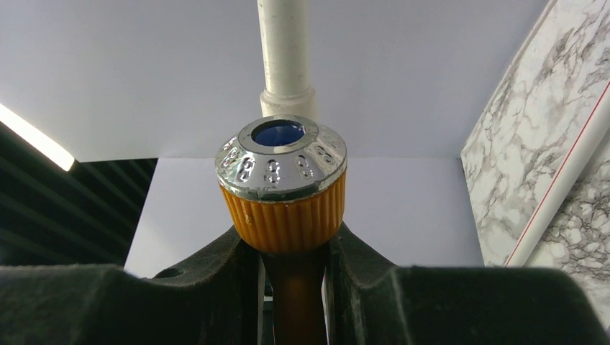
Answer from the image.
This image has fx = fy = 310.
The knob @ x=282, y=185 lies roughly 7 cm from the fingertips.
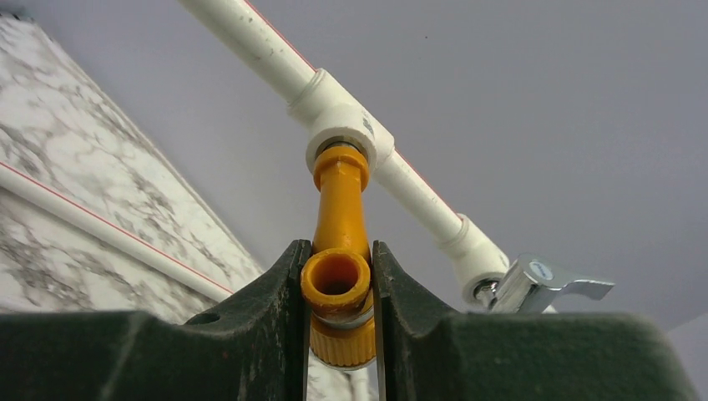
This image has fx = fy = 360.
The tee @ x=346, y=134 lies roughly 6 cm from the fingertips.
